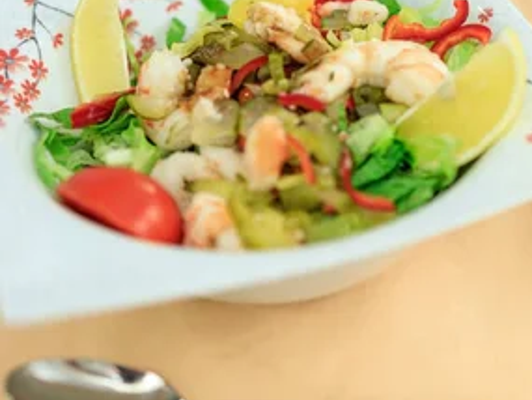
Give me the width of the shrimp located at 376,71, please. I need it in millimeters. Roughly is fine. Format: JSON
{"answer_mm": 23}

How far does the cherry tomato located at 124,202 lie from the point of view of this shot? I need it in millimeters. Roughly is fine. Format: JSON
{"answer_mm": 530}

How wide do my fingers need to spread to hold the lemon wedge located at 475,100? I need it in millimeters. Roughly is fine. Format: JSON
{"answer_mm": 28}

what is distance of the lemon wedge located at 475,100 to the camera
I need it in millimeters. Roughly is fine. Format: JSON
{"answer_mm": 557}

